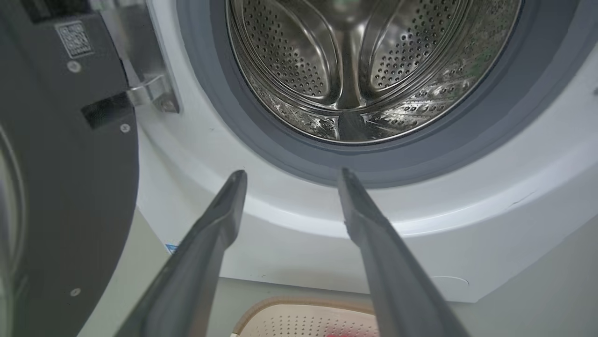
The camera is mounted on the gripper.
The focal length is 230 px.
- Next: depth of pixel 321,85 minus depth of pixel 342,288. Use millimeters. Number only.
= 156
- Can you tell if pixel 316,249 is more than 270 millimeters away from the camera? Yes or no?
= yes
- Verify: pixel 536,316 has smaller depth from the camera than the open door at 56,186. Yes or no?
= no
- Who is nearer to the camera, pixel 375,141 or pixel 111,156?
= pixel 111,156
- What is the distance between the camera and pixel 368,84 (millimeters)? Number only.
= 593
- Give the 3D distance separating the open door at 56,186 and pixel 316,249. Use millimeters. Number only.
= 315
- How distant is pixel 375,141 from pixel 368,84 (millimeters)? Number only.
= 316
